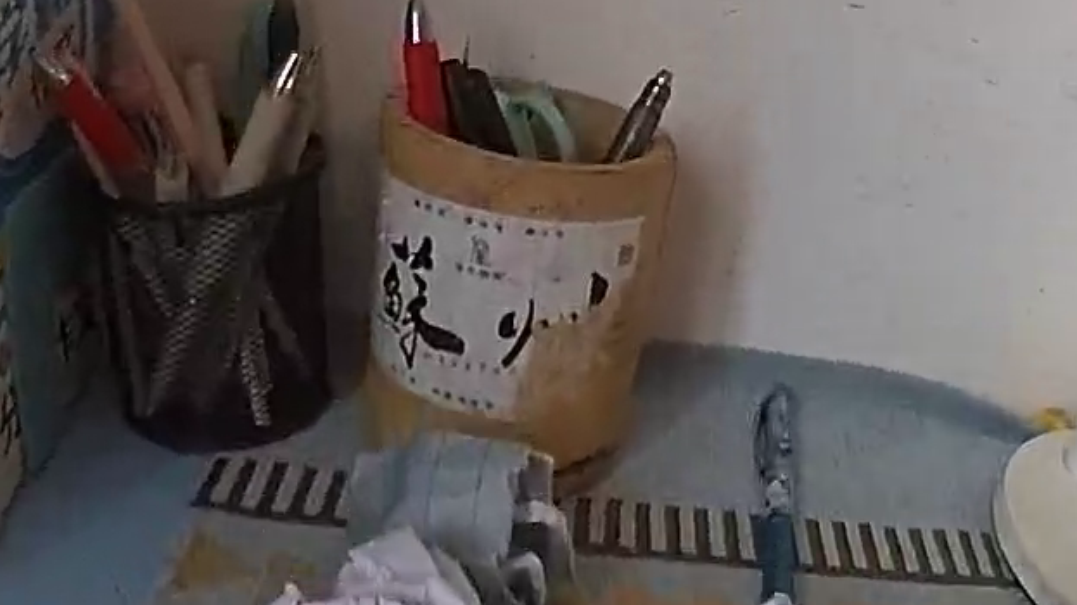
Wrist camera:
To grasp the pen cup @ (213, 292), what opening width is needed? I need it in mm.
Approximately 78 millimetres.

